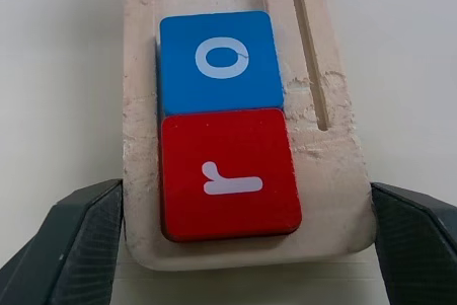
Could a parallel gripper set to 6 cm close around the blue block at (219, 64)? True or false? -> true
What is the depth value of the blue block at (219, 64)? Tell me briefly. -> About 10.7 cm.
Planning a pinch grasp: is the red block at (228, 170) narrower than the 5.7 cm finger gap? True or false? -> true
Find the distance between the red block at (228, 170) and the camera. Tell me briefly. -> About 9.4 cm from the camera.
